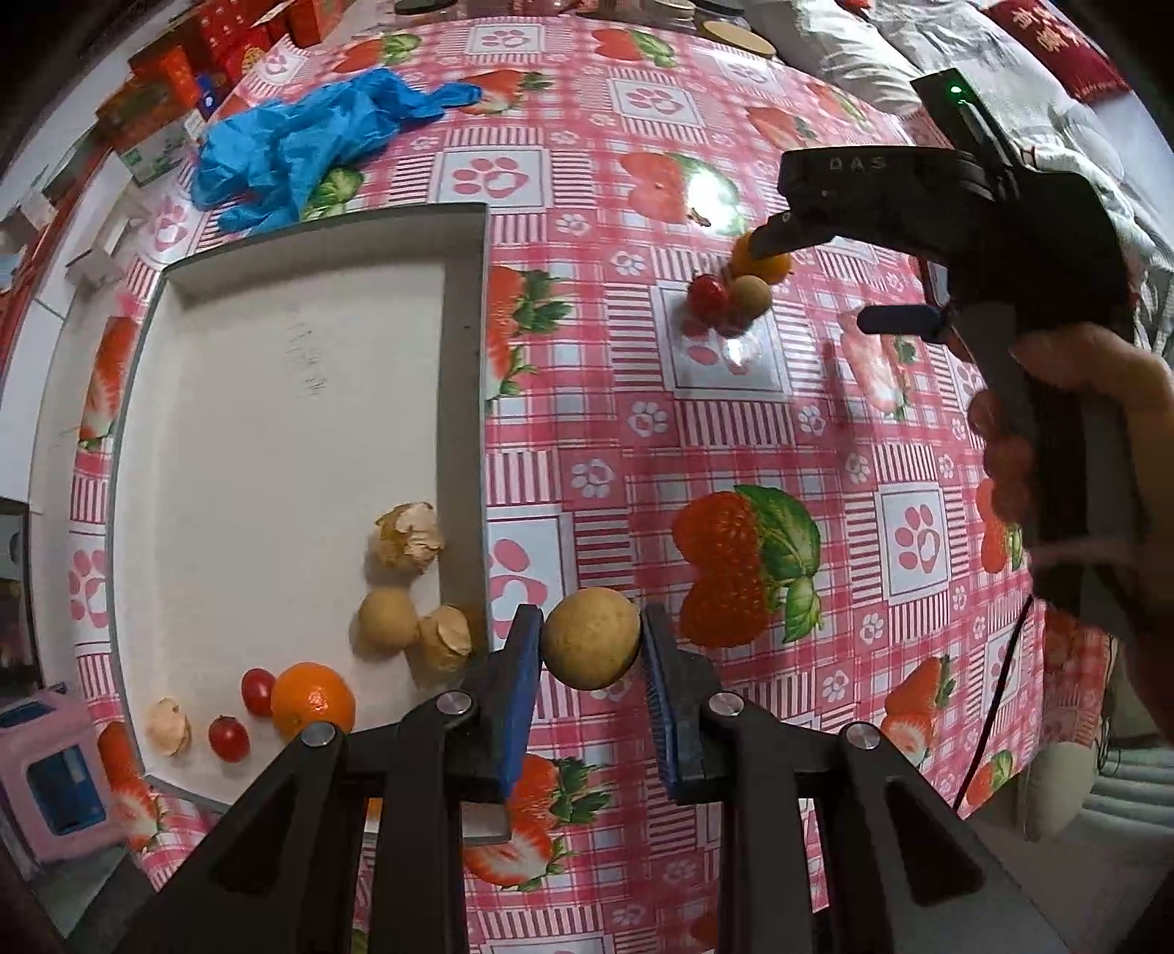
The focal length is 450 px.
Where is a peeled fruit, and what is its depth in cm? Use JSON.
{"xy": [593, 630], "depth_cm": 10.6}
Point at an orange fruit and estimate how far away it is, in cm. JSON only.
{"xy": [307, 693], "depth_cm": 14.5}
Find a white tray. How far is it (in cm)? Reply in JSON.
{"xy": [303, 392], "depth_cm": 18.7}
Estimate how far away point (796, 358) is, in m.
0.238
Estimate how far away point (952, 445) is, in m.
0.255
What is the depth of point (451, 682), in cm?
18.2
